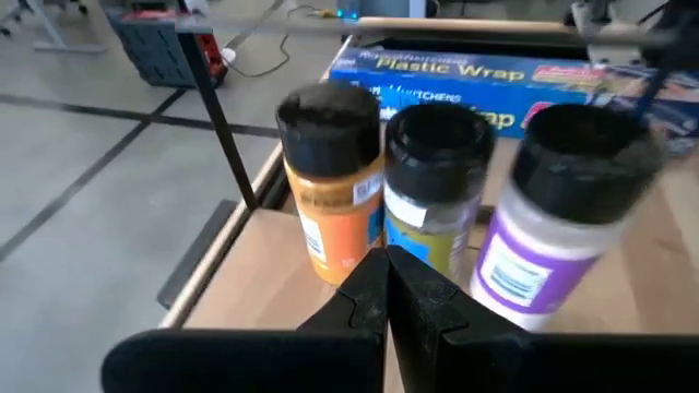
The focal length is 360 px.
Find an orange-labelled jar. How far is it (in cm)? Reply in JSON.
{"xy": [331, 180], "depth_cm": 14.8}
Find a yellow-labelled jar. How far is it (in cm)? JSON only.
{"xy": [437, 180], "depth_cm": 13.8}
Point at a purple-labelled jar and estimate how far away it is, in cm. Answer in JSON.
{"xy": [557, 213], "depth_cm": 12.5}
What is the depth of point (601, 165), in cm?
11.2
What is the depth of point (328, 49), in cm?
223.8
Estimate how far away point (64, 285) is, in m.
1.225
